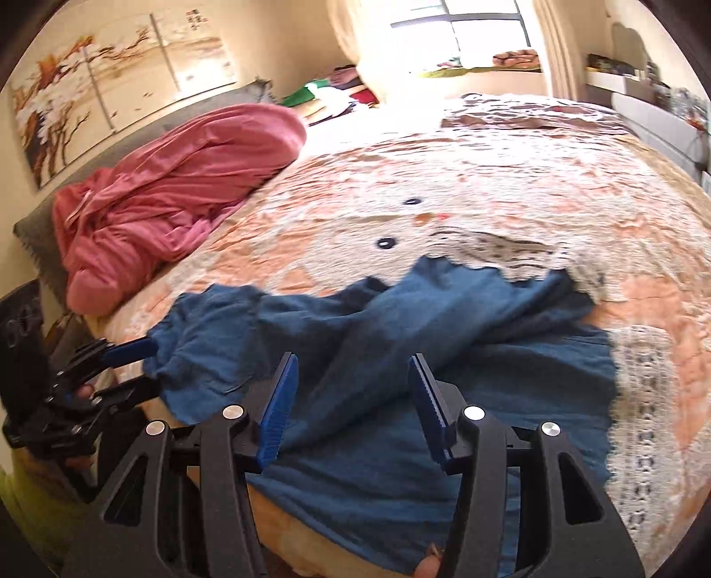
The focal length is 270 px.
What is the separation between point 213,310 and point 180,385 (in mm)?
91

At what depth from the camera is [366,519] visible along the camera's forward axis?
0.117 m

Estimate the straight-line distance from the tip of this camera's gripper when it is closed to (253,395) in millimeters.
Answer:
56

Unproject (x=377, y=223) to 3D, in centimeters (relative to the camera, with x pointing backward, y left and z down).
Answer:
(-38.6, -3.6, -10.1)

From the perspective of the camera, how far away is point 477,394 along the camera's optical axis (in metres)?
0.159

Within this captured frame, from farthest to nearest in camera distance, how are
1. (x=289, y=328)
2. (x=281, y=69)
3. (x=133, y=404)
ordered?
(x=281, y=69) > (x=289, y=328) > (x=133, y=404)

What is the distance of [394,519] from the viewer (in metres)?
0.113

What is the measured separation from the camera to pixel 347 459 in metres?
0.149

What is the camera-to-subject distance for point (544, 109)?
66.8 centimetres

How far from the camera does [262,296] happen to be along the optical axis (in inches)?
10.81

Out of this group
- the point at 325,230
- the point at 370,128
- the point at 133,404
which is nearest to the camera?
the point at 133,404

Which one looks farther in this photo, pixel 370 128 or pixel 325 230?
pixel 370 128

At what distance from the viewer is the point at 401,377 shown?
167 mm

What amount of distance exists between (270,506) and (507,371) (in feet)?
0.644

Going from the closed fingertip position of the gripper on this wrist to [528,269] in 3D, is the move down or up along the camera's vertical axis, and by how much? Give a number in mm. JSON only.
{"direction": "up", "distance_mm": 58}

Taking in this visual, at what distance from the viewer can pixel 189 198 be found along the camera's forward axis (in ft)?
2.164

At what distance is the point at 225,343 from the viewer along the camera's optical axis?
24.9 cm

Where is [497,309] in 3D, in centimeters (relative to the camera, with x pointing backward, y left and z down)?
(-18.0, -10.5, 1.2)

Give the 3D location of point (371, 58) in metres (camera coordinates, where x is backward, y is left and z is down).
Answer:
(-1.888, -0.173, -2.240)

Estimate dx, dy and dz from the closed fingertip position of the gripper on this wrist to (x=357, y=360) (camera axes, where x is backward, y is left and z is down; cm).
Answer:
(-5.3, -0.2, 0.9)

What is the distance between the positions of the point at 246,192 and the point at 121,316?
21.61 inches

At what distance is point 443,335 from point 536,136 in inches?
27.11

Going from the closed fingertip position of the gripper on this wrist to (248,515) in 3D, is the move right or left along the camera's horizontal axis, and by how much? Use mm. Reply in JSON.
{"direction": "left", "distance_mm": 24}

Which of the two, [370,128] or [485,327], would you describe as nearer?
[485,327]

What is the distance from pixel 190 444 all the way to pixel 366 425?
4.79 inches

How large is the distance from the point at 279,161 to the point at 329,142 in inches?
10.64

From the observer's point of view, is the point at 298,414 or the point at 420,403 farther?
the point at 298,414
